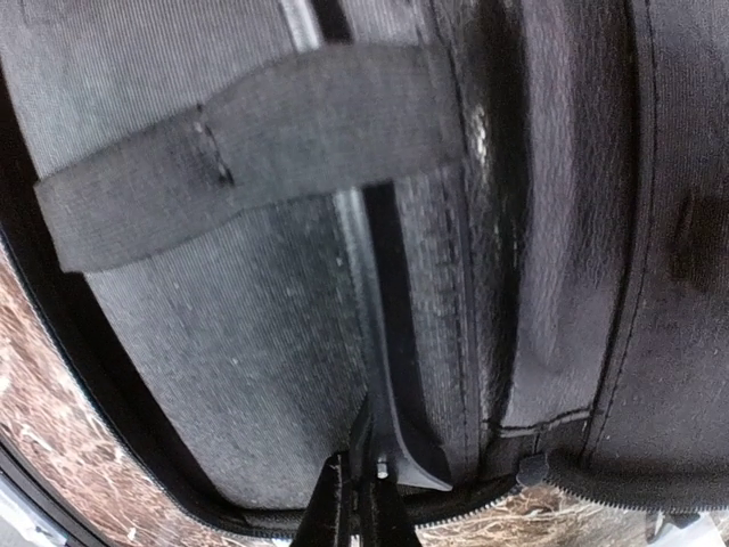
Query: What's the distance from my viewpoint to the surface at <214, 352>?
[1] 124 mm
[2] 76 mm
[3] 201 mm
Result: 2
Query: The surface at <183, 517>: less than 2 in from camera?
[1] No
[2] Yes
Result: 1
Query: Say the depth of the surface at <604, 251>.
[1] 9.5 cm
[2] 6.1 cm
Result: 2
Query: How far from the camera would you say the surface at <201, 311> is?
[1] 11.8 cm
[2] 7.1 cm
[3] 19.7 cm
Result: 2
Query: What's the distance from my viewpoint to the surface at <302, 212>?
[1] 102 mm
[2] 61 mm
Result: 2
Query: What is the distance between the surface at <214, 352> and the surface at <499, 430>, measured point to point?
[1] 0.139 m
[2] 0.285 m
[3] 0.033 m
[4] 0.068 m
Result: 4
